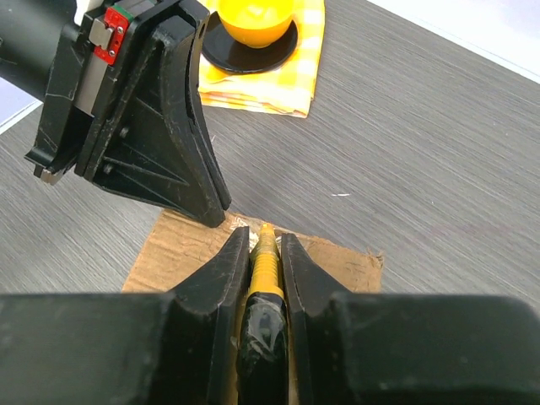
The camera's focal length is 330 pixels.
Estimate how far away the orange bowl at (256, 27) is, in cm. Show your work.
Actual span ≈ 9.1 cm
Opposite edges: (223, 24), (289, 24)
Span in pixels = 289 - 223 = 66 px
Depth = focal length × actual span / span in pixels = 330 × 9.1 / 66 = 45.5 cm
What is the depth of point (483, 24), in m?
0.499
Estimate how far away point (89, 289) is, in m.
0.371
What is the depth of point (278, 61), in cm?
47.3
